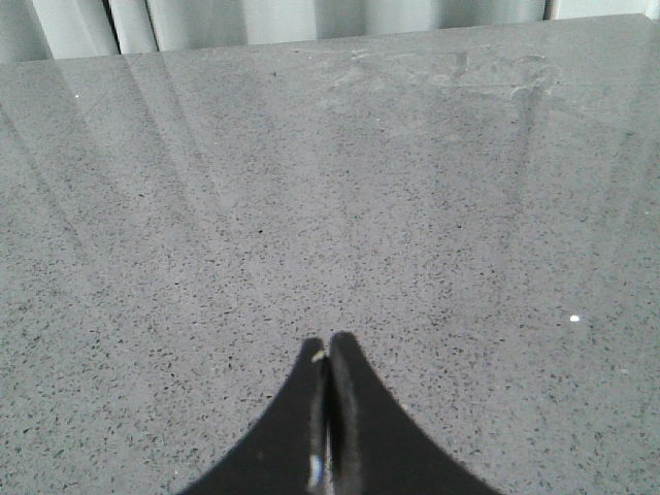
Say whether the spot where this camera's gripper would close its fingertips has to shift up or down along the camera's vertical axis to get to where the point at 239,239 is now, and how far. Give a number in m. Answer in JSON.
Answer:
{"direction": "up", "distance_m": 0.029}

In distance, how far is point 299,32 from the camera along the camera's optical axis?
2.340 feet

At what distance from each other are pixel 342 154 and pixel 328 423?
1.273 ft

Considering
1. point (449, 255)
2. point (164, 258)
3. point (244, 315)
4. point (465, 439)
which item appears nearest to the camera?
point (465, 439)

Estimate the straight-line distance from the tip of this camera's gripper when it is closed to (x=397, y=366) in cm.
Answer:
17.6

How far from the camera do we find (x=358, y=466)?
0.068m

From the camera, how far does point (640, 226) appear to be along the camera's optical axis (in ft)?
1.157

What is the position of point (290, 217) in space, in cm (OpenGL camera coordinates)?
(-2.9, 1.5, -39.9)

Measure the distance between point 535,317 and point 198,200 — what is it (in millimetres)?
275

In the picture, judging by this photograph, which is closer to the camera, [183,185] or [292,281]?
[292,281]

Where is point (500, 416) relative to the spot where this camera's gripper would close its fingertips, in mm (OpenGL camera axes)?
(84, -58, -139)

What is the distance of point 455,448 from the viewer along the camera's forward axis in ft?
0.805

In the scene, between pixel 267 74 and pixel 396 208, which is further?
pixel 267 74

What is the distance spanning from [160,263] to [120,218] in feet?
0.252

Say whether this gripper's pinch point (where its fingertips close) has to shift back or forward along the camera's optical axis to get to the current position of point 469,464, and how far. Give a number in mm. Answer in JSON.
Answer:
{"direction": "forward", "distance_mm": 122}

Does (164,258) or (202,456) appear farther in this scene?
(164,258)

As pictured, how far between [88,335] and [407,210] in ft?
0.781

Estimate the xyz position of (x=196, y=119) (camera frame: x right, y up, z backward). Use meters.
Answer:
(-0.140, 0.125, -0.549)

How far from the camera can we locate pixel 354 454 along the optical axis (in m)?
0.071

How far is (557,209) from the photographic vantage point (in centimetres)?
37.5

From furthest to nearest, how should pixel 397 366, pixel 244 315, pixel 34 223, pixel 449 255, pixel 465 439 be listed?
pixel 34 223 > pixel 449 255 > pixel 244 315 > pixel 397 366 > pixel 465 439

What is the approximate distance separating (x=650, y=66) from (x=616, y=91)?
76 millimetres

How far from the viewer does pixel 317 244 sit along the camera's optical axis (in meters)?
0.370

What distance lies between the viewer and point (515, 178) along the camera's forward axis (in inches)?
16.12

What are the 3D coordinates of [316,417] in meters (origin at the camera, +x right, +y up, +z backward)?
(-0.002, -0.029, -0.081)

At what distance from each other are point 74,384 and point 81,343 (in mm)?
30

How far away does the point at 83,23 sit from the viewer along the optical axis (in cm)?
70.1
